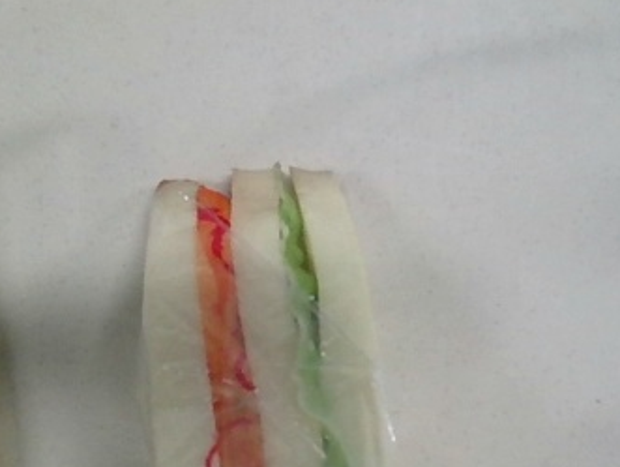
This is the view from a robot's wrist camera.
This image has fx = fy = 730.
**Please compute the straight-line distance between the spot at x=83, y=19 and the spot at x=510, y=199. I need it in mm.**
122 millimetres.

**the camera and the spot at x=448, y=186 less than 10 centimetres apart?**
No.

